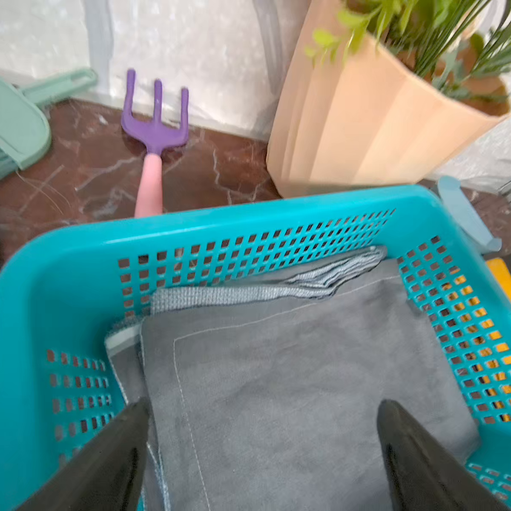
1. how far do my fingers have to go to hit the teal basket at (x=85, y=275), each way
Answer in millimetres.
Left by 93 millimeters / up by 10 millimeters / forward by 69 millimeters
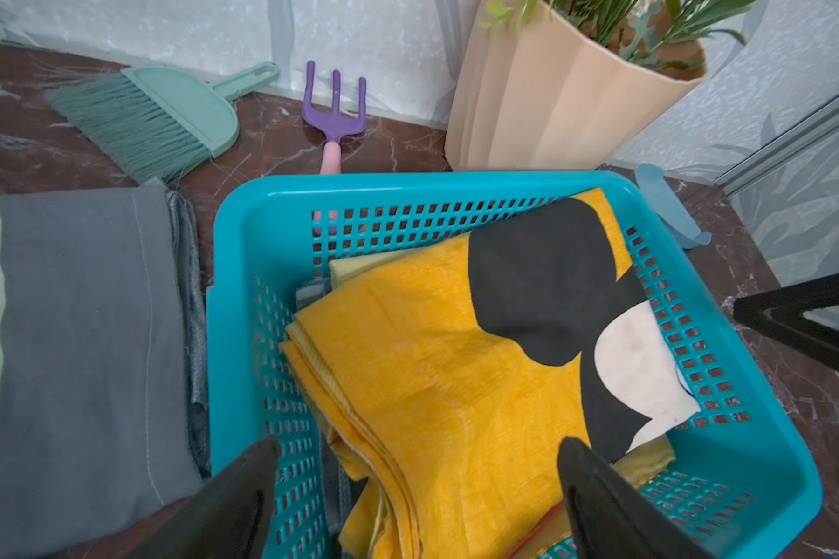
2. how far do my fingers have to go to hit the grey cloth at (x=89, y=462), each way
Answer in millimetres.
Left by 180 millimeters / down by 75 millimeters / forward by 49 millimeters
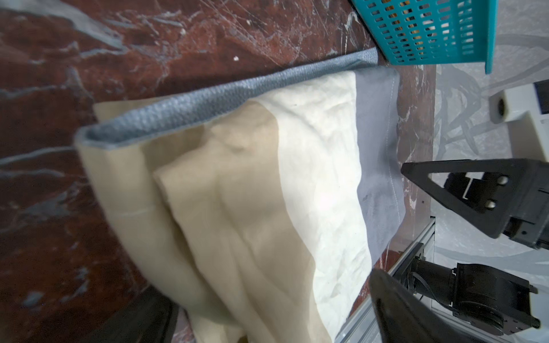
3. how far do my fingers have to go to hit the teal basket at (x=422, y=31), each way
Answer in millimetres.
Right by 159 millimeters / up by 119 millimeters / forward by 182 millimeters
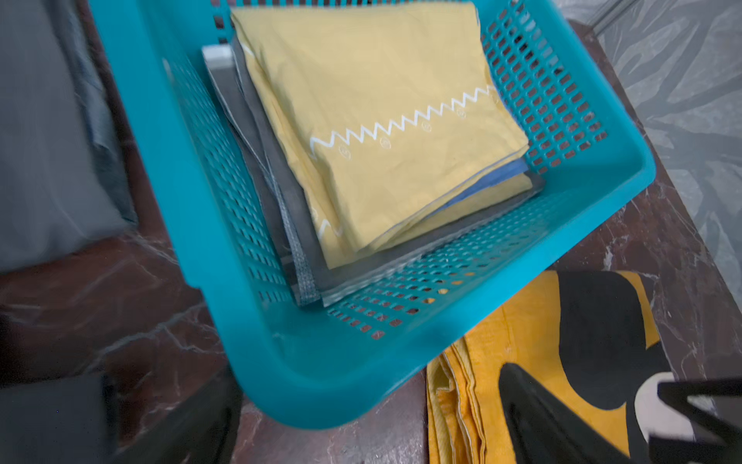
4. how far do my fingers have to go to hit the yellow cloth at (x=392, y=123), each way
Answer in millimetres.
Right by 19 millimeters / up by 65 millimeters / forward by 166 millimeters
